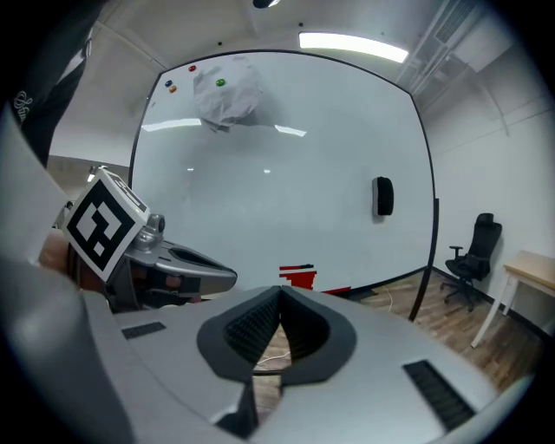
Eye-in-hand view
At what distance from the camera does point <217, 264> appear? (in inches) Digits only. 6.3
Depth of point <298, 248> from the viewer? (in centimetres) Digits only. 34.1
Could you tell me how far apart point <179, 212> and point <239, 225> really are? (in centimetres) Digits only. 18.0
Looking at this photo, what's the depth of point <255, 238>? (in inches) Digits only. 13.0
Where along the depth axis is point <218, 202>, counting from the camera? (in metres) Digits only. 0.316
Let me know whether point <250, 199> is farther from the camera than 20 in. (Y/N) N.
